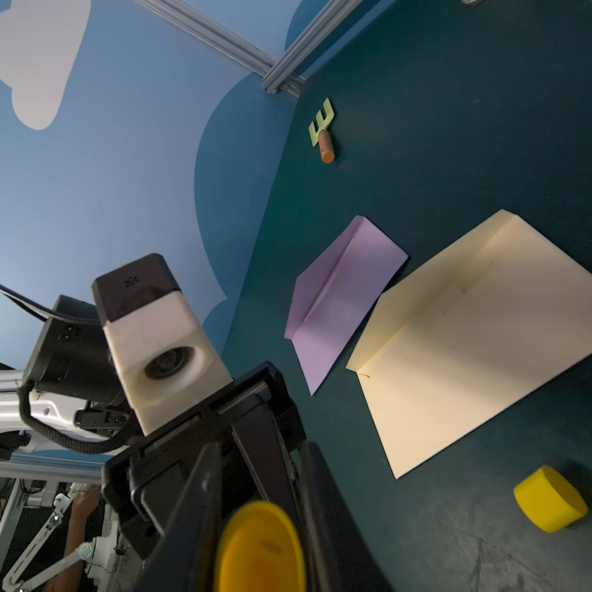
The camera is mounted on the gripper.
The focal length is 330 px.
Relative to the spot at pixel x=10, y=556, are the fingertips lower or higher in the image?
higher

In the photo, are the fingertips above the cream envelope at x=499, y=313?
no

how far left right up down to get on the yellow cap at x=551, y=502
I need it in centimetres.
right: 17.2, down: 11.2

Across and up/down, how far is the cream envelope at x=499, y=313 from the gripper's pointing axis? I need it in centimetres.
right: 19.6, down: 5.8

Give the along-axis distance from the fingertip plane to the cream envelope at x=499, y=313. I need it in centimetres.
16.9

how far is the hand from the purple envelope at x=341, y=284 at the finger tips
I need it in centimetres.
39.6

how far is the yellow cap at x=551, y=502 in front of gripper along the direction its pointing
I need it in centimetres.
5.9

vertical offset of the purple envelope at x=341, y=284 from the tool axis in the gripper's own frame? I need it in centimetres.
down: 13.1

